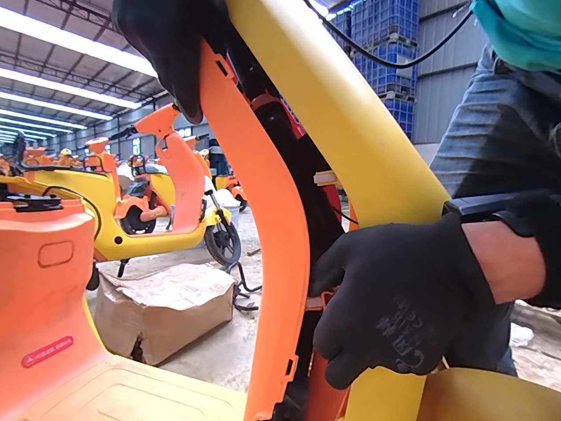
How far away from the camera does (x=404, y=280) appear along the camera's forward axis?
0.189m

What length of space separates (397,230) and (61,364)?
2.017ft

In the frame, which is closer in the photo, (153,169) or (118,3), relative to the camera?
(118,3)

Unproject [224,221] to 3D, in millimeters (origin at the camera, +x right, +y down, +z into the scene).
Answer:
(-333, 64, 1808)

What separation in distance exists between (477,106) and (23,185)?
0.845m

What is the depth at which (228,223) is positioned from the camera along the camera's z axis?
1864mm

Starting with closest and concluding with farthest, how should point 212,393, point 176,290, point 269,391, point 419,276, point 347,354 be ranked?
point 419,276 < point 347,354 < point 269,391 < point 212,393 < point 176,290

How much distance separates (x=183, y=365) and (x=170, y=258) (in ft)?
3.509

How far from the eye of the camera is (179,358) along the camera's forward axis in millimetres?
990

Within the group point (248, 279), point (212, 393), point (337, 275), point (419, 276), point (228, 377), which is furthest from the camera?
point (248, 279)

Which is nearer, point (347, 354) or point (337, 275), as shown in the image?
point (347, 354)

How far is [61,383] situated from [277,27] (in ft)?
2.082

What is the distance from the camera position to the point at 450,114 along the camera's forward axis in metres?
1.326

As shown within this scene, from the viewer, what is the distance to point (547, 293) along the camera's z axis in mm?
172

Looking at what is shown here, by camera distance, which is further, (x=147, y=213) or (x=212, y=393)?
(x=147, y=213)

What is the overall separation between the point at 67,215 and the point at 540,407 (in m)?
0.699

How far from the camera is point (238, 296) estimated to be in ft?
4.853

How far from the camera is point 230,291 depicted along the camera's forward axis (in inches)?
46.28

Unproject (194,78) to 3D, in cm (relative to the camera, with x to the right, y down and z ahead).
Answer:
(-7.6, -11.8, 27.1)

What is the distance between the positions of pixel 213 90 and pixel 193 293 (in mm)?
954

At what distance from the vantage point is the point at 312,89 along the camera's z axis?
0.244m

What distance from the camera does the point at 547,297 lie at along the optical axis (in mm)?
172

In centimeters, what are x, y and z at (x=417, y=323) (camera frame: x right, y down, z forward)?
(8.4, 7.0, 18.8)
